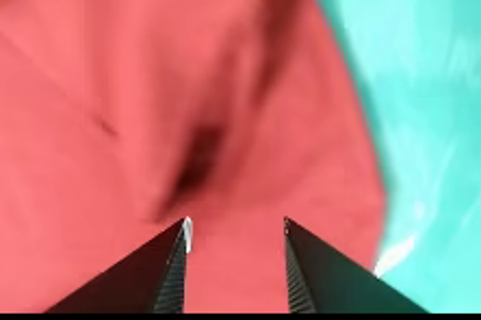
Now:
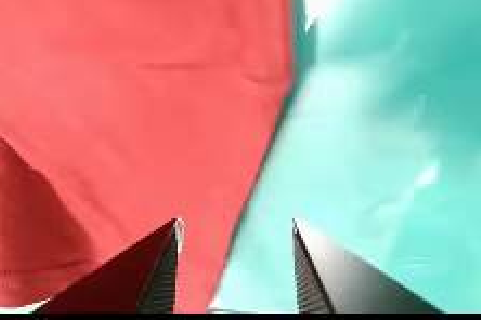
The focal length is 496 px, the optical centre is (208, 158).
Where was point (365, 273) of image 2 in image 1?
on the gripper
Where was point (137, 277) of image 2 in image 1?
on the gripper
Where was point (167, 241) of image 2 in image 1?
on the gripper
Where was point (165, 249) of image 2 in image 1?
on the gripper
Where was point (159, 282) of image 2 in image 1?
on the gripper
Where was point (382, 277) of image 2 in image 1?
on the gripper
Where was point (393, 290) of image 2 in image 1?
on the gripper
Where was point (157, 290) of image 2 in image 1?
on the gripper
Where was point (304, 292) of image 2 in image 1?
on the gripper
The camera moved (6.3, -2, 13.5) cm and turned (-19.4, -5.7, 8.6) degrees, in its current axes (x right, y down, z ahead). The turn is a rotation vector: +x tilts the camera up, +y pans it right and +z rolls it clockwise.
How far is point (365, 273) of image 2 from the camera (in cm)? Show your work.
In image 1: it moves with the camera, so can't triangulate
Depth: about 12.0 cm
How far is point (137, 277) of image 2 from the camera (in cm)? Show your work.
In image 1: it moves with the camera, so can't triangulate
Depth: about 12.0 cm
